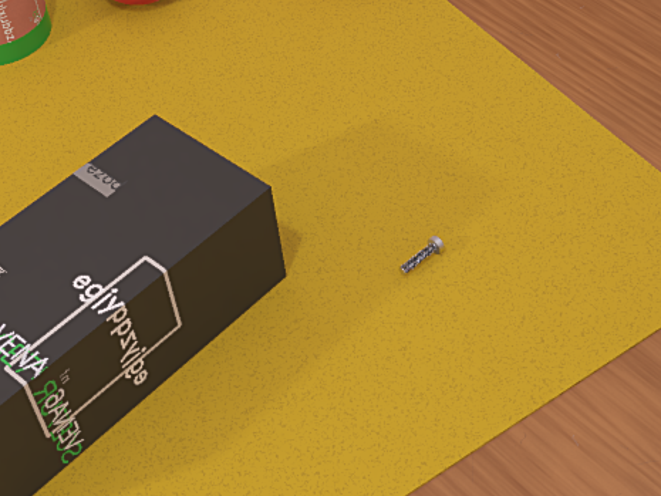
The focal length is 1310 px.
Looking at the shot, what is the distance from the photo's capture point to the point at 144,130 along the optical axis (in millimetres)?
645

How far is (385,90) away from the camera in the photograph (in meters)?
0.75

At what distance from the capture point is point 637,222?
666 mm

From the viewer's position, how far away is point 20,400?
551mm

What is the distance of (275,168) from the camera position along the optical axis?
0.71 metres

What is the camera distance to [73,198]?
61.8 centimetres

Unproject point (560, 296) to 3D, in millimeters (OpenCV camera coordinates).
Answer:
(113, 24, 638)

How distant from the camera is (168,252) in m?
0.59

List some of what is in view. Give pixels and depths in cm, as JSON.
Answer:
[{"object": "bolt", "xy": [422, 255], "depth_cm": 65.5}, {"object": "box", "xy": [57, 323], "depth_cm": 56.8}]

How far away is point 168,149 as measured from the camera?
634 millimetres
